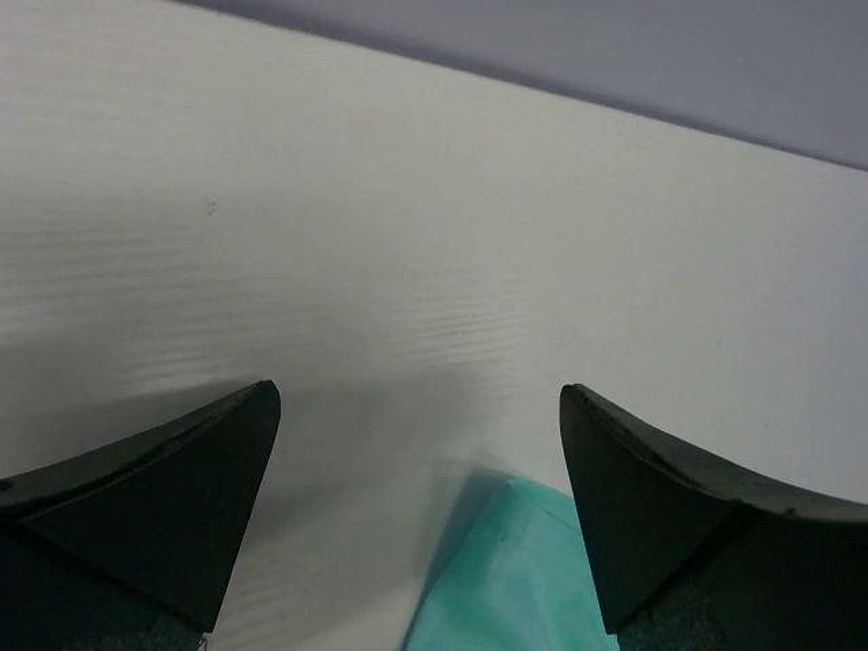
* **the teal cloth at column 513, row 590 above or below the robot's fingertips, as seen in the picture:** below
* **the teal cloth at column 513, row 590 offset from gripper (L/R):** 0.037 m right
